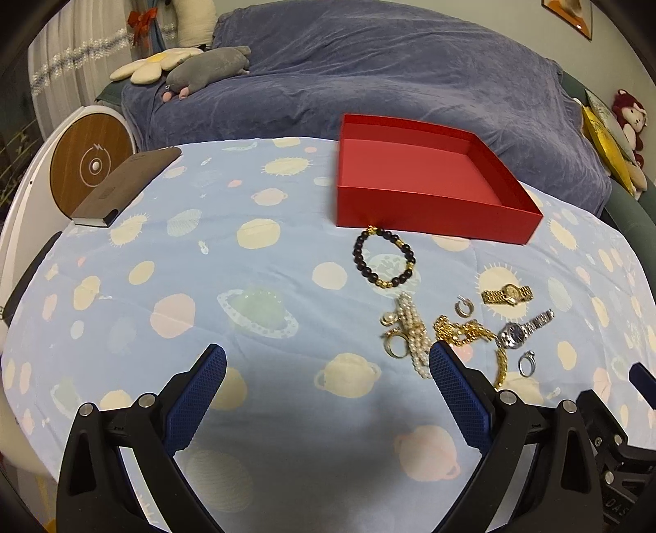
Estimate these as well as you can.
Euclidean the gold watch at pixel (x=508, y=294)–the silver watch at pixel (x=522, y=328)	4 centimetres.
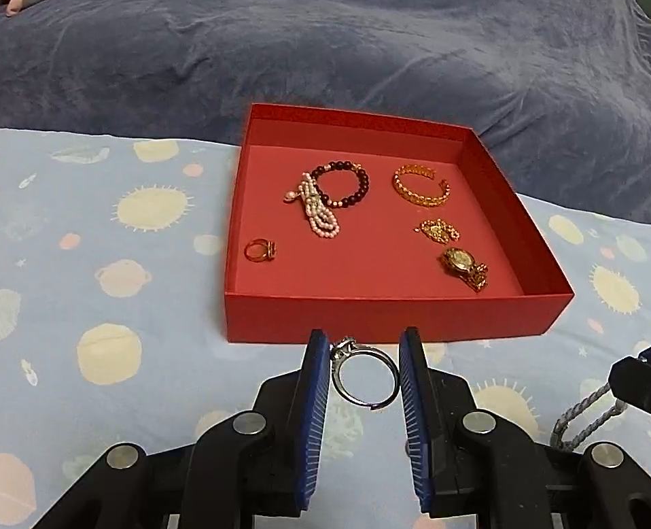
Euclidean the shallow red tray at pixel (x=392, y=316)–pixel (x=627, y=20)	154 centimetres.
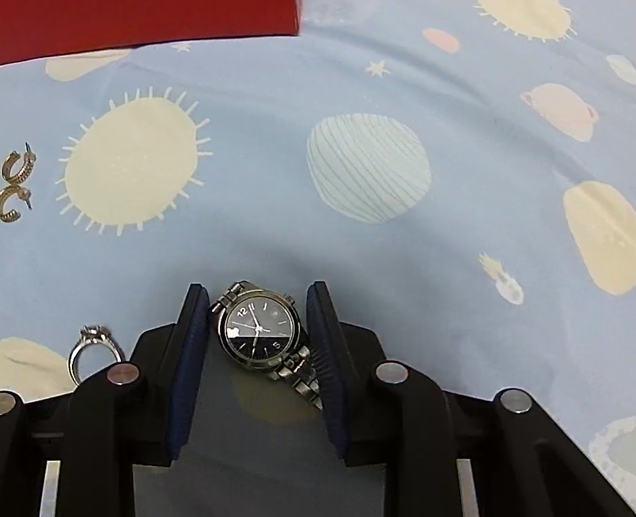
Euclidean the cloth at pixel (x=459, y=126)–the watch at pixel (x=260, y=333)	11 centimetres.
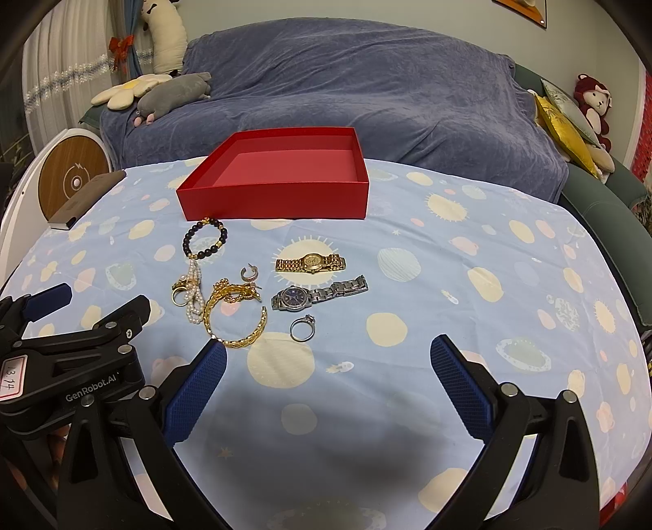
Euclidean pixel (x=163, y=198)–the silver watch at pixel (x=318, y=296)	32 centimetres.
